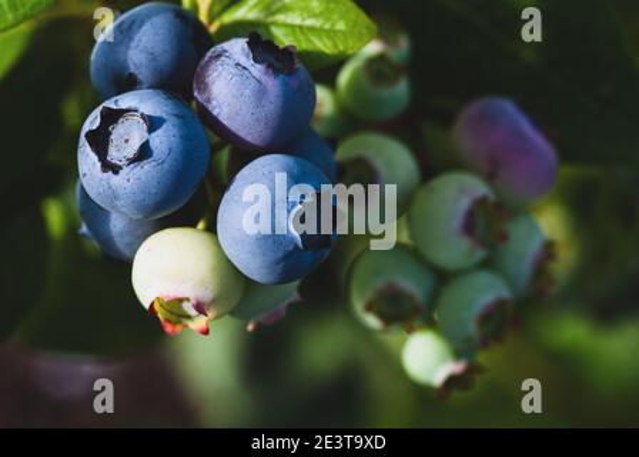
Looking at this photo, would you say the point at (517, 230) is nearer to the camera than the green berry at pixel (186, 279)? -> No.
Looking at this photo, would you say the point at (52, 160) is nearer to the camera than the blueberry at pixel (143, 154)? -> No.
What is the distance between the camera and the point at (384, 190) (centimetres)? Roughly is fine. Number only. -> 18
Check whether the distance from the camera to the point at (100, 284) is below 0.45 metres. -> Yes.
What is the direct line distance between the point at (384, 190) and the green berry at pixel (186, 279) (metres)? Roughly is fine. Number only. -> 0.04
